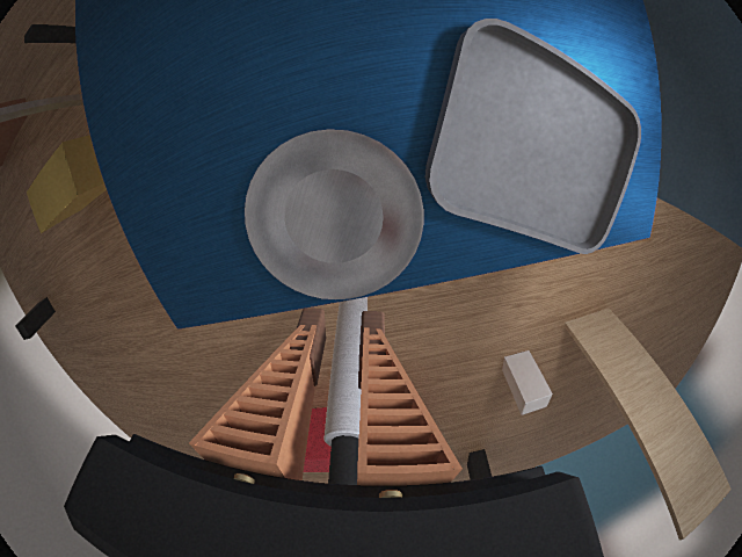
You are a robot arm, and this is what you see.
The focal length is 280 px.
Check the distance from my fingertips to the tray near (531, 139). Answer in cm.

Roughly 26.4 cm.

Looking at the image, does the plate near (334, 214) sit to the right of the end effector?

Nope.

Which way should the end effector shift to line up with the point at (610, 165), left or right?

Right.

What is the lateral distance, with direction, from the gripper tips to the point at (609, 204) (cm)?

Right 31.5 cm.

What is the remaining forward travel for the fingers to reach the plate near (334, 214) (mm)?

Roughly 171 mm.

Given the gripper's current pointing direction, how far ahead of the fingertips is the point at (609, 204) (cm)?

Roughly 17.6 cm.

